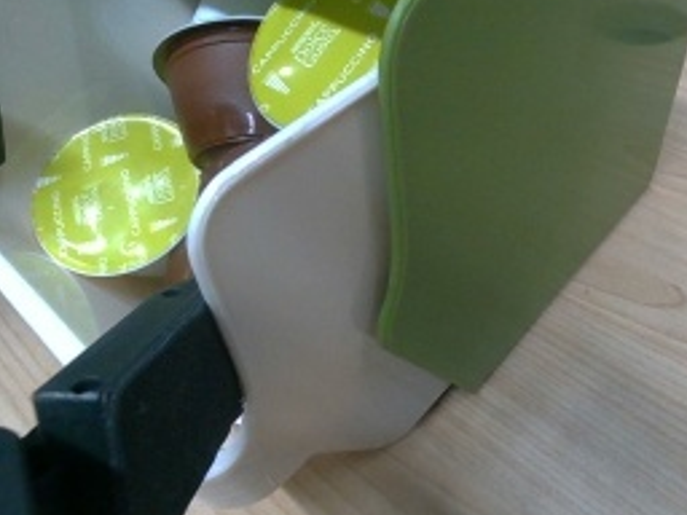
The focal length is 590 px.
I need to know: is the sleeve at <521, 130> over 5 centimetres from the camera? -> yes
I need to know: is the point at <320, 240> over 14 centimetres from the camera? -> no
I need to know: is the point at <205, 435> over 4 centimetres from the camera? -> yes
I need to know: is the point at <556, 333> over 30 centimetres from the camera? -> no
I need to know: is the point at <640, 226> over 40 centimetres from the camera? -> no
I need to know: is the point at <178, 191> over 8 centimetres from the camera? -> yes
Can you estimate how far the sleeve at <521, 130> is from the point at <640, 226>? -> 11.4 centimetres
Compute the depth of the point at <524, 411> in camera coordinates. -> 16.8 centimetres
